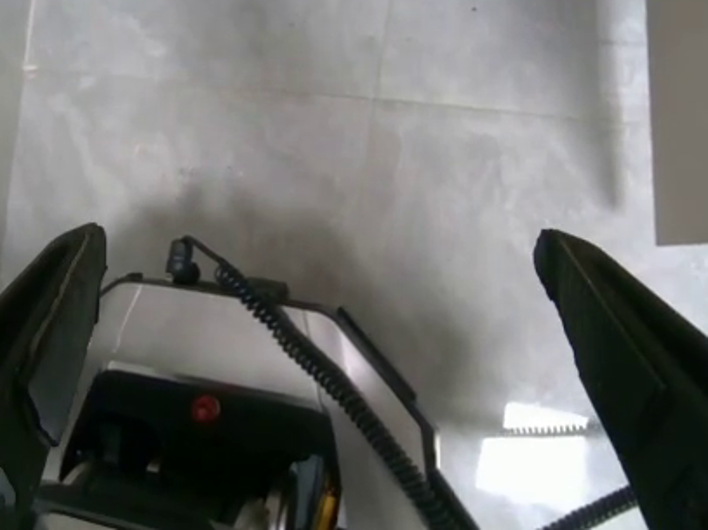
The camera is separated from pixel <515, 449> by 0.791 metres.
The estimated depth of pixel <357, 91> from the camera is 0.797 metres.
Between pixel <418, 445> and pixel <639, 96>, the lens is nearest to pixel <418, 445>.
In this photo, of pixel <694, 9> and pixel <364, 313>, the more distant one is pixel <364, 313>.
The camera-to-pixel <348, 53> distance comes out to 0.797 metres.
